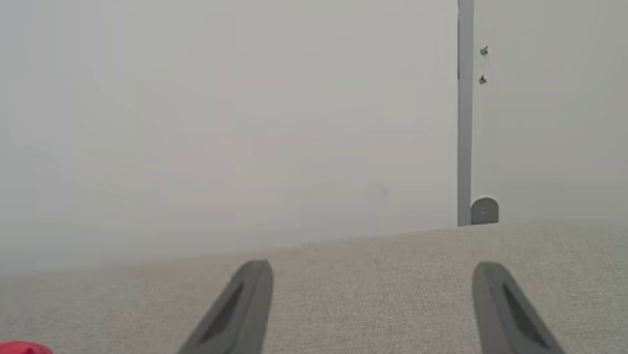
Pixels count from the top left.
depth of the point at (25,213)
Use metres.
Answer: 0.710 meters
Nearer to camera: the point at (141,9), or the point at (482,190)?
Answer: the point at (141,9)
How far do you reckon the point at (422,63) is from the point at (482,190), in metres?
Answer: 0.236 meters
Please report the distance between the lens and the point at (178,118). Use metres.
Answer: 0.654 meters
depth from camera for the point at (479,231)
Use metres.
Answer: 0.494 meters
